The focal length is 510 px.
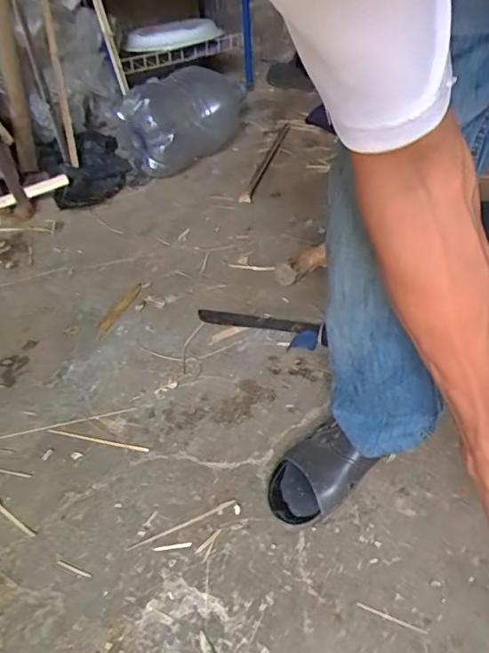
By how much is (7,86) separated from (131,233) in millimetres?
539

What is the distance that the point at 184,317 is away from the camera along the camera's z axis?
1.038 meters

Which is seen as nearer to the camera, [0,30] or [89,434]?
[89,434]

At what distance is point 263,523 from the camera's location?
716 millimetres

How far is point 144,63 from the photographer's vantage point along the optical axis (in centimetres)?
174.5

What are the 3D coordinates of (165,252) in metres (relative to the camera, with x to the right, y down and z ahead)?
(-0.189, -0.178, 1.219)

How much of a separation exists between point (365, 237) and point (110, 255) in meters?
0.898

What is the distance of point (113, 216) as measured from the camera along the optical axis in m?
1.358

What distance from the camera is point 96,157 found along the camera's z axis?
1.517 metres

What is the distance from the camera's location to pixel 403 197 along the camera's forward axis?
1.035ft

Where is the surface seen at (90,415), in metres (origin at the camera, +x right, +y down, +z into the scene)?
(-0.264, 0.153, 0.872)

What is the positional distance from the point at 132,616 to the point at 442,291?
0.559 metres

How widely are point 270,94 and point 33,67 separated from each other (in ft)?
2.906

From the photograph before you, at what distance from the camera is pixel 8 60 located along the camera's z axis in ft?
4.388

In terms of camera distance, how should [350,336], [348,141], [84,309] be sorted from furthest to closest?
[84,309] → [350,336] → [348,141]

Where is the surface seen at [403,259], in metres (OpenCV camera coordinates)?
(0.102, -0.043, 0.325)

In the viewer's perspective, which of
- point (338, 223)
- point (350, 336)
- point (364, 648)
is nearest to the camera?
point (338, 223)

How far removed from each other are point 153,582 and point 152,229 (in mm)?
861

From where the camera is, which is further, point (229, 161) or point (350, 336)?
point (229, 161)

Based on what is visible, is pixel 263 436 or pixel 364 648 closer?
pixel 364 648

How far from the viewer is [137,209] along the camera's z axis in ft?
4.571

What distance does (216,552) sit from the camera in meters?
0.689

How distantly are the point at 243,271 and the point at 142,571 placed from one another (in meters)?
0.642
